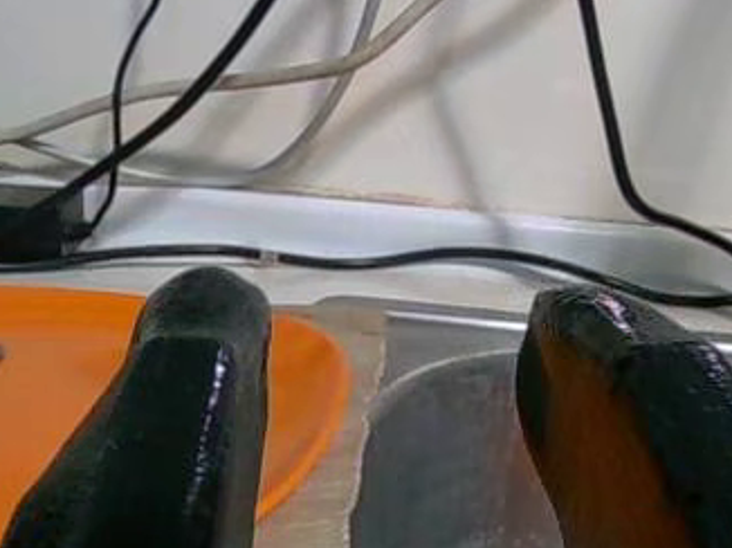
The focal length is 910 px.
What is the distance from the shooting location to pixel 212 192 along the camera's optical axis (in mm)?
511

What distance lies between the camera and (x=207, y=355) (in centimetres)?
7.6

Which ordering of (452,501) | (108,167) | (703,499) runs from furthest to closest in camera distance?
(108,167) > (452,501) > (703,499)

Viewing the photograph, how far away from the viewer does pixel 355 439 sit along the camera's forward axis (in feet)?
0.909

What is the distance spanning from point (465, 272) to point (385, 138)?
0.088 metres

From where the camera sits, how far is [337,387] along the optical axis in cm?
29.8

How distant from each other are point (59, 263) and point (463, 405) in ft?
0.727

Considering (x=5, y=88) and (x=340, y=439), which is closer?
(x=340, y=439)

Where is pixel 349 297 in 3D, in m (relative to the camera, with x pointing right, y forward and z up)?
(-0.009, 0.447, -0.011)

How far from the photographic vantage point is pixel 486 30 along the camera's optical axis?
48.2 cm

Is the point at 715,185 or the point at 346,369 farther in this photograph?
the point at 715,185

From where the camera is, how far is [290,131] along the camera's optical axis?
1.646 feet

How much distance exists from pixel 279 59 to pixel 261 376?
0.420 m

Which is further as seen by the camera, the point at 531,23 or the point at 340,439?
the point at 531,23

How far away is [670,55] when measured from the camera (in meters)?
0.481

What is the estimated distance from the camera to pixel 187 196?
0.511 meters

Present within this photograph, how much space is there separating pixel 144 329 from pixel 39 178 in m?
0.455

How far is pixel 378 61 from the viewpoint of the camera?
48.7 cm

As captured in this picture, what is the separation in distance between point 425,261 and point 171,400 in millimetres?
438

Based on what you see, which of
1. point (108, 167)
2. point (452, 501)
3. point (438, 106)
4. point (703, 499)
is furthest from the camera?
point (438, 106)

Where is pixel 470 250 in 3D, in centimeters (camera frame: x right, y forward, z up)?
(5.7, 50.2, 1.4)

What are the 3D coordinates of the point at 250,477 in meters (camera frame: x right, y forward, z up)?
(-0.010, 0.080, -0.018)
